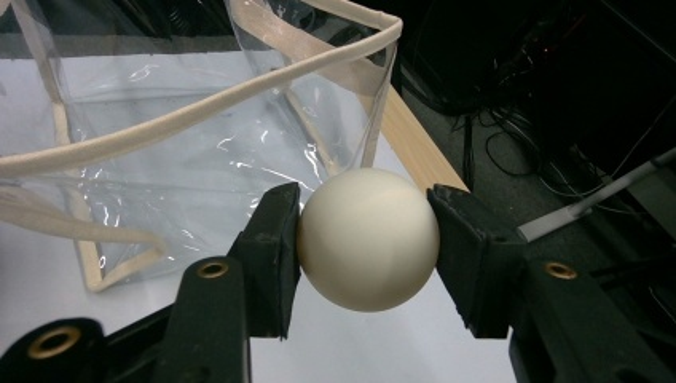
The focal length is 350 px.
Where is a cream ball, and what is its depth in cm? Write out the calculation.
Pixel: (367, 238)
Endpoints: (298, 240), (439, 240)
Size in the image = 439 - 298 = 141 px
Real size ≈ 3.6 cm
Distance from the camera = focal length × real size / size in the image = 350 × 3.6 / 141 = 8.9 cm
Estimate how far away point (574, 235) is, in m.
1.371
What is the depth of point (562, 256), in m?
1.290
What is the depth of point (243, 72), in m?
0.442
